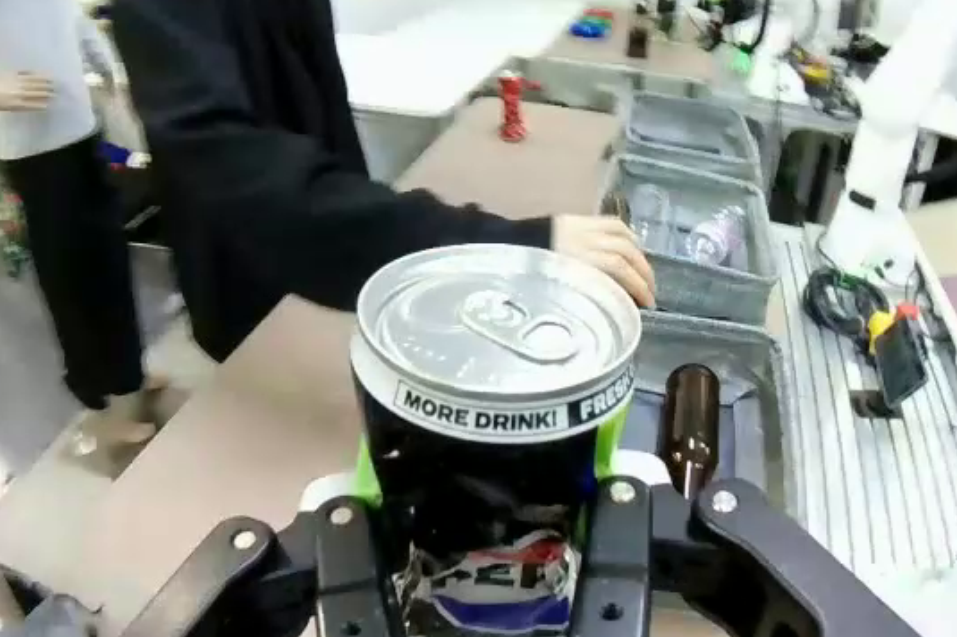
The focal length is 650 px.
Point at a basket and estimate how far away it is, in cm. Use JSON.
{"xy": [730, 292], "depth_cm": 64.8}
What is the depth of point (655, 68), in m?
2.018
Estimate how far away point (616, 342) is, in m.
0.116
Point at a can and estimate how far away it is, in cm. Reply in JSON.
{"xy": [492, 351], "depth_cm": 11.4}
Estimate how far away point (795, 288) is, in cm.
103.3
